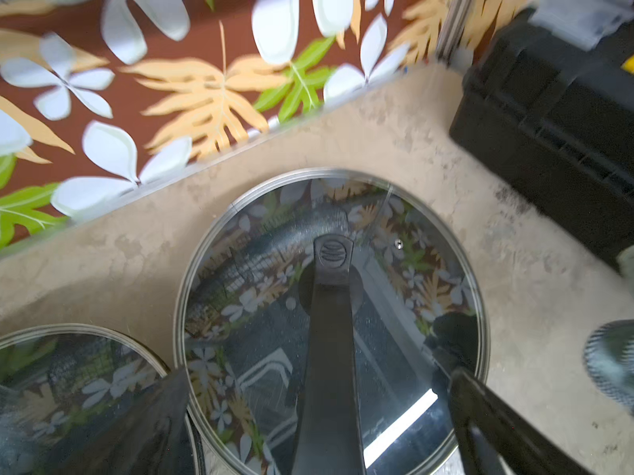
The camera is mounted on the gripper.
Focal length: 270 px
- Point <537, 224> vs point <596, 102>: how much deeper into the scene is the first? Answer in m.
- 0.110 m
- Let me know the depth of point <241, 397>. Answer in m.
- 0.253 m
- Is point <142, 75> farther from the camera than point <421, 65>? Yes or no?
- no
